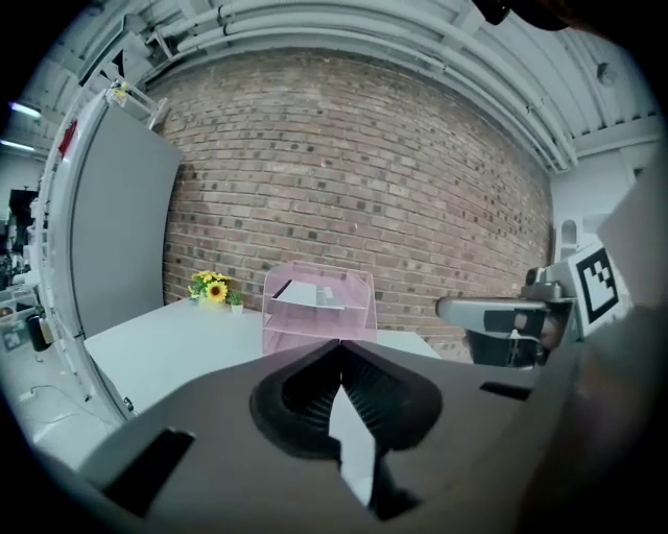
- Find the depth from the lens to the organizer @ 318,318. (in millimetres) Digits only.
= 377
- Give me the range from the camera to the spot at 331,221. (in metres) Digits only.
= 0.683
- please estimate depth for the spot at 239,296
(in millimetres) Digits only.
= 632
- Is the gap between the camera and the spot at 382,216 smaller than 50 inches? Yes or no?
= yes
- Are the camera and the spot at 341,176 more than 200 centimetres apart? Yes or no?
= no
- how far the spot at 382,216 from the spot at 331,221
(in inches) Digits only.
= 9.4
